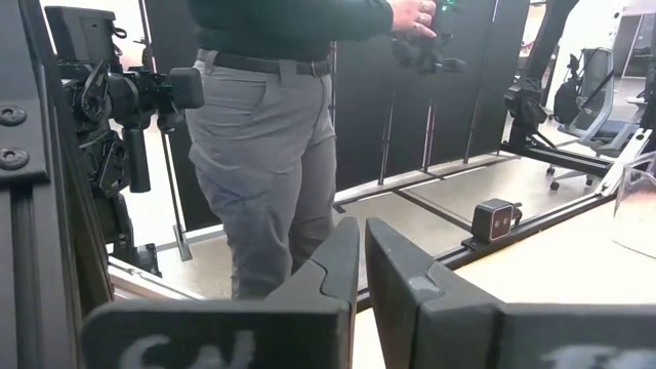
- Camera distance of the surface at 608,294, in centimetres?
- About 33.8 centimetres.
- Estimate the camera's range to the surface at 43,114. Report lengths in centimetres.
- About 13.2 centimetres.
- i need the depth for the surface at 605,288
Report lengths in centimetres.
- About 34.9 centimetres.
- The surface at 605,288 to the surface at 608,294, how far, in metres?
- About 0.012 metres.
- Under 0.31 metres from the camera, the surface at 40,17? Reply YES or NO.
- YES.
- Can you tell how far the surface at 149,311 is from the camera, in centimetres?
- About 3.5 centimetres.
